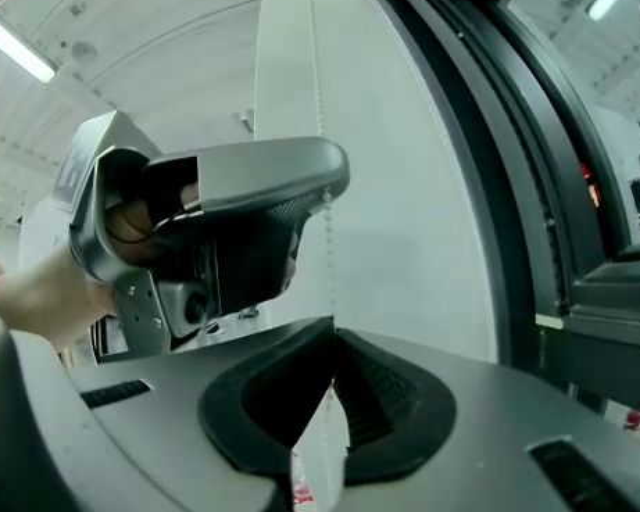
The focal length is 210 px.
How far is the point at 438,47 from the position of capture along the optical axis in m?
0.18

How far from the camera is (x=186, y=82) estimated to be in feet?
3.99

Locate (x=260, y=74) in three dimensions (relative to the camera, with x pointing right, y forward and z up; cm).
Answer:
(-9.5, 23.5, 26.4)

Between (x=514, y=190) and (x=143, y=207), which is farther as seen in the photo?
(x=514, y=190)

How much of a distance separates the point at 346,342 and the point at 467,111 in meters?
0.27

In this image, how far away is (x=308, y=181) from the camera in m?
0.10

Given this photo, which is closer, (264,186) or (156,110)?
(264,186)

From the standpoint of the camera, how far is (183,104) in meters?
1.38

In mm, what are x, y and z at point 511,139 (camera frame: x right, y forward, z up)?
(190, 138, 108)

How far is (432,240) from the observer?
7.91 inches

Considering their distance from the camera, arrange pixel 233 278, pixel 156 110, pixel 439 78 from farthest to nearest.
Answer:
pixel 156 110, pixel 439 78, pixel 233 278

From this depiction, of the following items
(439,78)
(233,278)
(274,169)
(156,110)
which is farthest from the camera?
(156,110)

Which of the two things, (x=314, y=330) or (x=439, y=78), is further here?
(x=439, y=78)

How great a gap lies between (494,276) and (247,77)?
203.0 cm

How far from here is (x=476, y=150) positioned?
0.17 metres

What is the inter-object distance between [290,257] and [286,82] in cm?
25.7

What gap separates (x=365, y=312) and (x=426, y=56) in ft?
1.11

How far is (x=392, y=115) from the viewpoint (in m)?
0.21

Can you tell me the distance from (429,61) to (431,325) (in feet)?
1.08

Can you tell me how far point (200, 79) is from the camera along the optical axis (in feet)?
4.03

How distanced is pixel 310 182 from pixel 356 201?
5.00 inches

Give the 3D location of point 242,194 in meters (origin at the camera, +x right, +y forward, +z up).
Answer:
(-0.035, 0.089, 0.027)

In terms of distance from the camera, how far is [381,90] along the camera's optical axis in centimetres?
21.4
